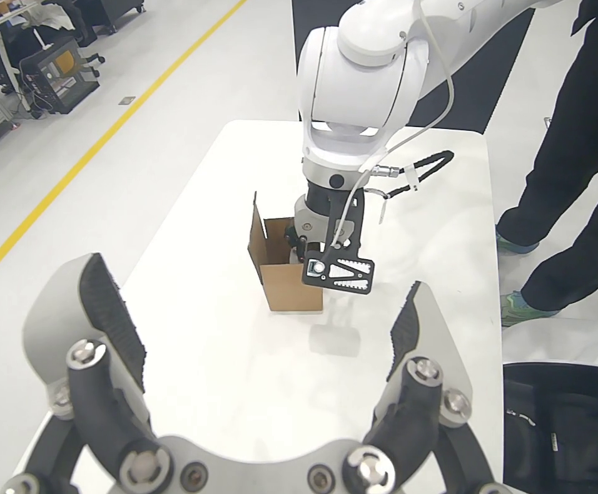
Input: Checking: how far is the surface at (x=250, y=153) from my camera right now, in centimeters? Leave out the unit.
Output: 70.3
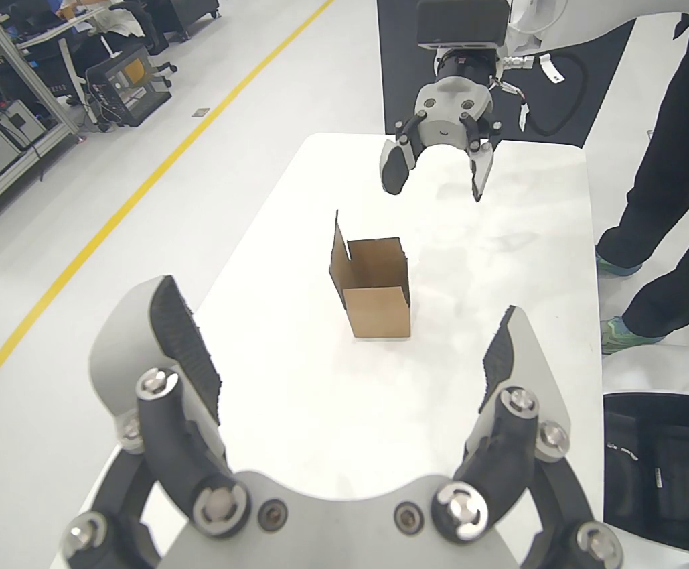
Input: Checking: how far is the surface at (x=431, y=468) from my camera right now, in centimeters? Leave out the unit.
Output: 35.2
